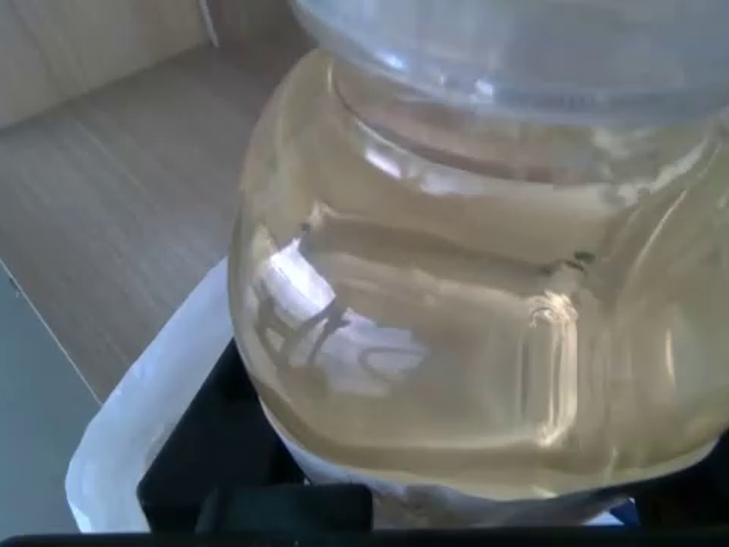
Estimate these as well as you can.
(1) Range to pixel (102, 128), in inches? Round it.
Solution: It's roughly 23 in from the lens.
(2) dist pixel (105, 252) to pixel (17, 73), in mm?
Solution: Roughly 248 mm.
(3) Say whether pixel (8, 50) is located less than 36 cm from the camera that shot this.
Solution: No.
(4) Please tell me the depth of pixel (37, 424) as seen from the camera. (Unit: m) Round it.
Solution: It's 1.16 m away.
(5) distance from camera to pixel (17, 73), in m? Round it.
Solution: It's 0.54 m away.
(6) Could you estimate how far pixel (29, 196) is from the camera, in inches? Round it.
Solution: Pixel (29, 196) sits about 20 in away.
